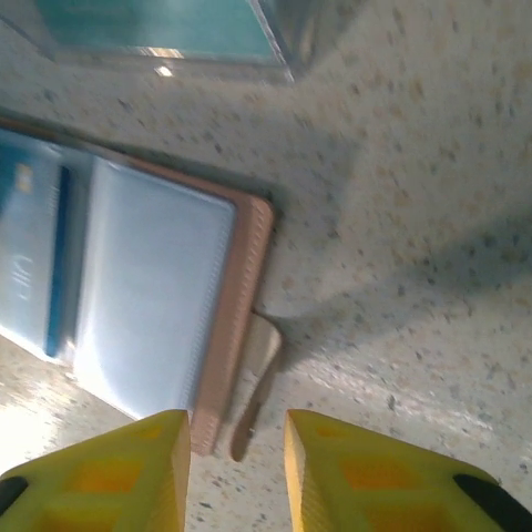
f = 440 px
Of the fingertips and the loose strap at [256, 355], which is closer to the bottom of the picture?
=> the fingertips
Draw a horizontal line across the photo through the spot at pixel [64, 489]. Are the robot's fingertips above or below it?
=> above
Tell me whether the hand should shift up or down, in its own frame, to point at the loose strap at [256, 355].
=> down
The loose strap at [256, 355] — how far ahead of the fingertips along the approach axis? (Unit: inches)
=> 2.3
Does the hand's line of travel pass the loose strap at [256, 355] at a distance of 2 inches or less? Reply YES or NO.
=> YES
